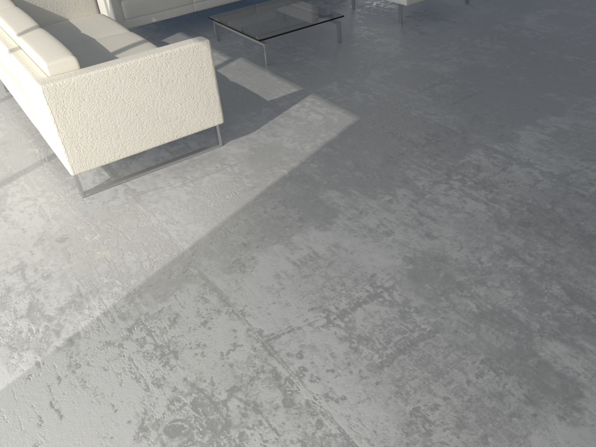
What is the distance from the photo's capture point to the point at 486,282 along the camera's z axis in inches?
82.5

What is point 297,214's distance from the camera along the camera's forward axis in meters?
2.55

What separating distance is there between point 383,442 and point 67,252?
1.57 m

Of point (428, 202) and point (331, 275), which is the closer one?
point (331, 275)

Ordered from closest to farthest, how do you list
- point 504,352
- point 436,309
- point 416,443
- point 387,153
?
point 416,443, point 504,352, point 436,309, point 387,153

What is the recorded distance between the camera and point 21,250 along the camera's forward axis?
250 cm

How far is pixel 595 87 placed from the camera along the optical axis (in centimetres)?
334

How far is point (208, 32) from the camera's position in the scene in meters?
4.75

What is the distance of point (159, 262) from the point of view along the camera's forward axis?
2.36 m

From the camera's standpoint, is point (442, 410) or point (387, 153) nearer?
point (442, 410)

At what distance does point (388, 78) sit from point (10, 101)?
2510 millimetres

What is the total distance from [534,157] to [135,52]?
226 cm

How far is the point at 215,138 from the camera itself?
10.5 feet

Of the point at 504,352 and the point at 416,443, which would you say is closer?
the point at 416,443

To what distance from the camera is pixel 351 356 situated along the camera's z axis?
1.87 metres

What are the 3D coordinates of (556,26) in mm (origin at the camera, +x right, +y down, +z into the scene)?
(1915, -1459, 4225)

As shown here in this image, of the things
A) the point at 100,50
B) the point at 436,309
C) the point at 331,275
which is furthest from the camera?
the point at 100,50

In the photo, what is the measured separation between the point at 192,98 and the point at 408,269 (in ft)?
4.55

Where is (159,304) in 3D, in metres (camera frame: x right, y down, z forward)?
(-0.52, 0.30, 2.15)

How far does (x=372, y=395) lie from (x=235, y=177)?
1446 mm

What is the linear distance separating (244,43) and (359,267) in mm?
2801

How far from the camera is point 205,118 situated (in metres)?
2.93

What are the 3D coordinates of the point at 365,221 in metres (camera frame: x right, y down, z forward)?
(0.29, -0.01, 2.46)
